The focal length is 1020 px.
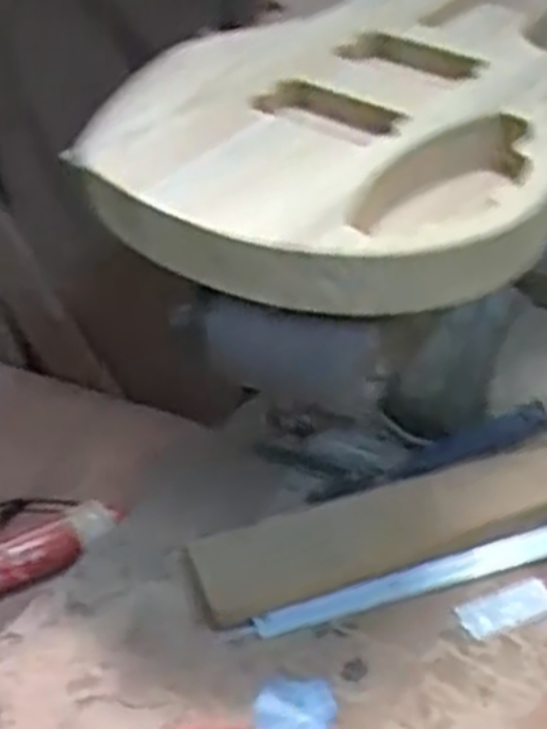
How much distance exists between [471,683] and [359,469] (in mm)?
212

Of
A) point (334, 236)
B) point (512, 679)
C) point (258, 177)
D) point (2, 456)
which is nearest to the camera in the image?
point (334, 236)

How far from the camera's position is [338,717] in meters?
0.694

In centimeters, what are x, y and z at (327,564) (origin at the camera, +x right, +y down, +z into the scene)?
(4.2, 15.6, 78.3)

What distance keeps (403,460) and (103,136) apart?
35.1 cm

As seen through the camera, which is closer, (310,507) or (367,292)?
(367,292)

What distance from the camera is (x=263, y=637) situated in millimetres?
750

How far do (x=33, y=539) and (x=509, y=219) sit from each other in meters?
0.857

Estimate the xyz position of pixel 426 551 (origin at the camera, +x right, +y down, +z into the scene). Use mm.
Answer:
(120, 146, 785)

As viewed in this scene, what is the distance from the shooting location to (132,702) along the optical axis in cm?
71.1

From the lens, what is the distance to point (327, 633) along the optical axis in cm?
75.4

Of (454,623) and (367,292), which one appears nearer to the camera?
(367,292)

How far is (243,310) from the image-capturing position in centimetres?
62.7

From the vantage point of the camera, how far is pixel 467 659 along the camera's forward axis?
724 millimetres

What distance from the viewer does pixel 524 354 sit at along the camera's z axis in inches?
40.96

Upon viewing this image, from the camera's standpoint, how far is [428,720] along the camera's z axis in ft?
2.271

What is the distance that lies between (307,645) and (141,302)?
3.196 ft

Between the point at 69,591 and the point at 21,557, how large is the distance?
486mm

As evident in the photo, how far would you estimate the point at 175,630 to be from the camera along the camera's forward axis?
75.5 centimetres

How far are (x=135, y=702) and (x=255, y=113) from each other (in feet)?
1.381

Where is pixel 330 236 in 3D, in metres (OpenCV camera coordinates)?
(0.031, -0.070, 0.571)

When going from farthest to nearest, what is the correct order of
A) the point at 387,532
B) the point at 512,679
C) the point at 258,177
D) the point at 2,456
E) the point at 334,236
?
the point at 2,456
the point at 387,532
the point at 512,679
the point at 258,177
the point at 334,236

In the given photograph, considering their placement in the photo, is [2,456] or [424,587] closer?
[424,587]
